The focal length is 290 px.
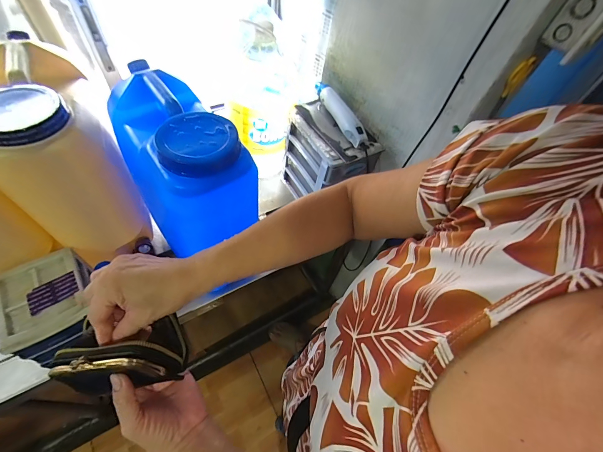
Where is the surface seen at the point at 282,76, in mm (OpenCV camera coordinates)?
(-68, -547, 1070)

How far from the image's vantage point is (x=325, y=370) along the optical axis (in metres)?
0.292

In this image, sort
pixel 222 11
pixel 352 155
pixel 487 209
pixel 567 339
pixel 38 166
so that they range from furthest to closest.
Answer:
1. pixel 222 11
2. pixel 352 155
3. pixel 38 166
4. pixel 487 209
5. pixel 567 339

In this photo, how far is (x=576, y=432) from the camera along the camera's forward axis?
0.396 ft

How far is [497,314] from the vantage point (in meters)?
0.166

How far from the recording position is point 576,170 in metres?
0.178

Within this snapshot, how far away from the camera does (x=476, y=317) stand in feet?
0.572

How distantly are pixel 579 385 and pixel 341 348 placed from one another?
0.176 m

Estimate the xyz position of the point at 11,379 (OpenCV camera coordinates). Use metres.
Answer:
(-0.604, 0.320, 0.608)

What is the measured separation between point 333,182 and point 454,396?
1.925 ft

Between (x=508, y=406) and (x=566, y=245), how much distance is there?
0.295ft

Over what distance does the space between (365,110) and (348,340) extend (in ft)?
2.155

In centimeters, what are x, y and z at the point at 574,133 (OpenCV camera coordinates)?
(17.3, -5.9, 18.5)

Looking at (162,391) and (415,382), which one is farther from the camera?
(162,391)

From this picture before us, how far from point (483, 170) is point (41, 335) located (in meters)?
0.696

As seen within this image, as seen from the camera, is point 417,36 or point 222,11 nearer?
point 417,36

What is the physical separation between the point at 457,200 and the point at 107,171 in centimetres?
57.3

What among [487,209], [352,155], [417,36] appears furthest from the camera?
[352,155]

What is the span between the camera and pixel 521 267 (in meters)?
0.167

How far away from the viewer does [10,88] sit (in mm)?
439

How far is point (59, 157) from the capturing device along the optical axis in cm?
44.6

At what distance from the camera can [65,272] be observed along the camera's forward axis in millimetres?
579

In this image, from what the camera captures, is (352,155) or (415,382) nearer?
(415,382)
